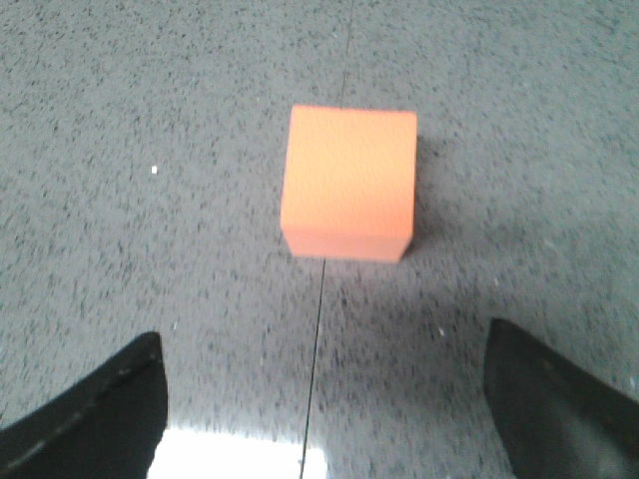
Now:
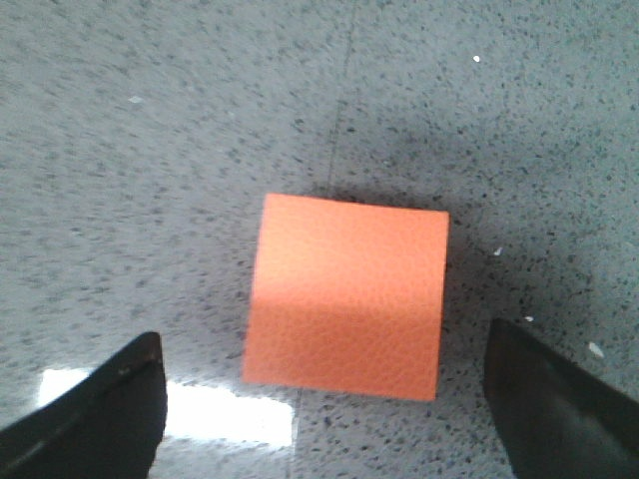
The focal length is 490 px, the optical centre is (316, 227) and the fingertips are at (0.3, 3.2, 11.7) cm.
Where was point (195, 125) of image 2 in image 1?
[238, 94]
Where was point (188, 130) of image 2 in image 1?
[233, 97]
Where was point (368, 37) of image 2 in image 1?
[363, 27]
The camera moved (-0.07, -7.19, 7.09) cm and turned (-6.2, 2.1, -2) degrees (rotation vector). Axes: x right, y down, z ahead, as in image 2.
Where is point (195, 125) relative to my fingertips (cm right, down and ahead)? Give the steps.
Same point in image 1: (238, 94)
Lens distortion: small
With the camera's turn undone = (238, 94) rotated by (6.2, -2.1, 2) degrees = (222, 31)
Shift in y = 31 - 125 = -94 px
Pixels from centre = 31 - 227 = -196 px
Depth = (focal length * move down - pixels from centre * move ahead) / shift = (490 * (-7.19) - (-196) * 7.09) / (-94) = (-3523.1 - (-1389.64)) / (-94) = -2133.46 / (-94) = 22.7 cm
Right of the camera = (x - centre x) * depth / focal length = (195 - 316) * 22.7 / 490 = -5.6 cm
Down from the camera = (y - centre y) * depth / focal length = (125 - 227) * 22.7 / 490 = -4.7 cm
From the fingertips = (right, down, depth) - fingertips = (-5.6, -4.7, 22.7) - (0.3, 3.2, 11.7) = (-5.9, -7.9, 11.0) cm
If I closed now, would that point be between the fingertips? no
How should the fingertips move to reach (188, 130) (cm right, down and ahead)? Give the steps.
Same point in image 1: (233, 97)
Lens distortion: small
With the camera's turn undone = (233, 97) rotated by (6.2, -2.1, 2) degrees = (217, 34)
Shift in y = 34 - 130 = -96 px
Pixels from centre = 34 - 227 = -193 px
Depth = (focal length * move down - pixels from centre * move ahead) / shift = (490 * (-7.19) - (-193) * 7.09) / (-96) = (-3523.1 - (-1368.37)) / (-96) = -2154.73 / (-96) = 22.4 cm
Right of the camera = (x - centre x) * depth / focal length = (188 - 316) * 22.4 / 490 = -5.9 cm
Down from the camera = (y - centre y) * depth / focal length = (130 - 227) * 22.4 / 490 = -4.4 cm
From the fingertips = (right, down, depth) - fingertips = (-5.9, -4.4, 22.4) - (0.3, 3.2, 11.7) = (-6.2, -7.6, 10.7) cm
If I closed now, would that point be between the fingertips? no
